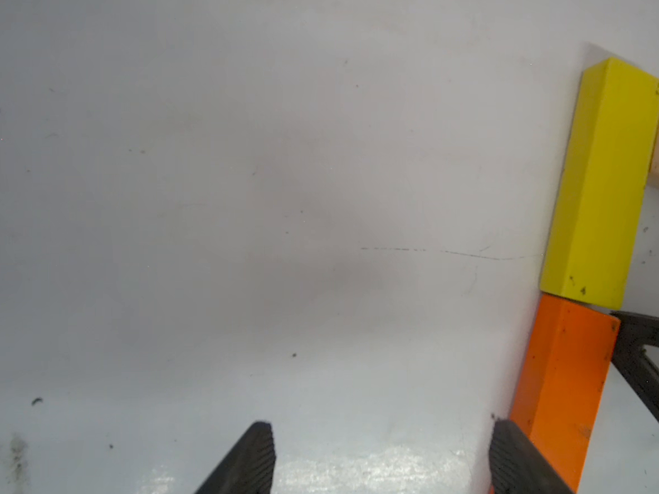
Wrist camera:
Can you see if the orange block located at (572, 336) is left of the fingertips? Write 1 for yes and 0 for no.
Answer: 0
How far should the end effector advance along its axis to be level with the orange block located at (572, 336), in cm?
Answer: 4.9 cm in the pointing direction.
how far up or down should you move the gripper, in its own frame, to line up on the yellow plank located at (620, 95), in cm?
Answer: The gripper should go 6.7 cm up.
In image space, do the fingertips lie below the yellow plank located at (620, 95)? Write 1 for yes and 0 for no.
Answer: 1.
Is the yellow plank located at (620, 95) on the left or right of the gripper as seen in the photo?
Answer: Right for the yellow plank located at (620, 95).
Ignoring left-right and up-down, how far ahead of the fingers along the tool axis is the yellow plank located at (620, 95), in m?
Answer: About 0.089 m.
